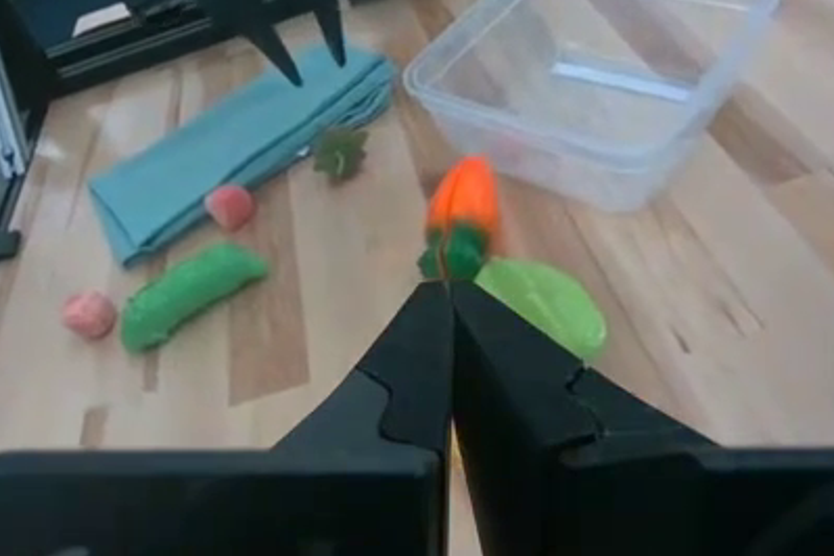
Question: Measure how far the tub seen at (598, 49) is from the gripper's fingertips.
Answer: ~16.5 inches

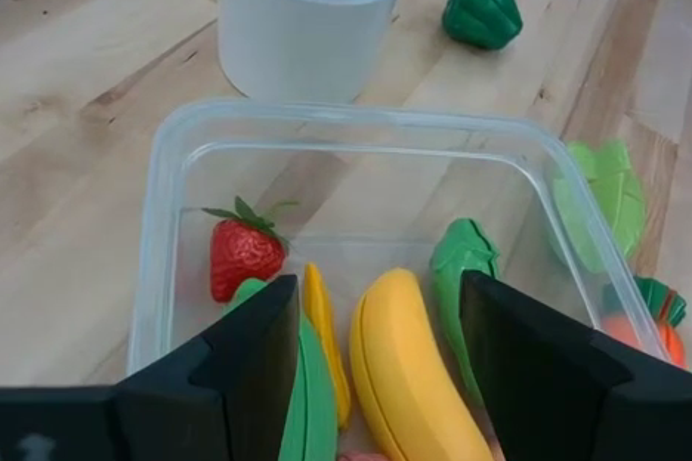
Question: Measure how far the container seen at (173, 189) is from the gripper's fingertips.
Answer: ~3.2 inches

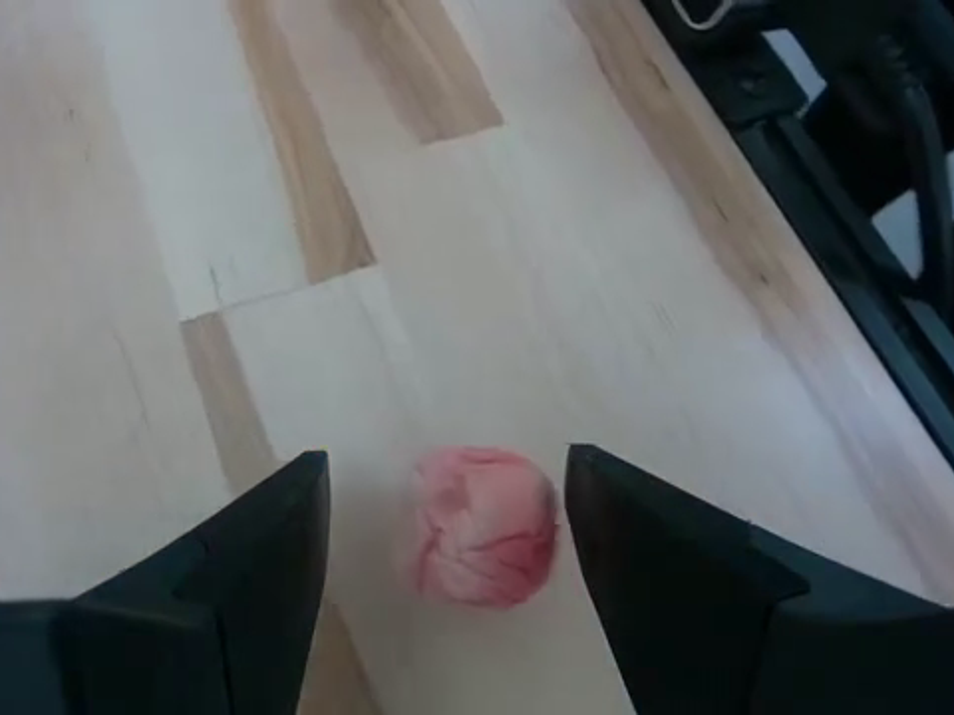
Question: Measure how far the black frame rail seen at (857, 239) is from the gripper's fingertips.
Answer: ~4.7 inches

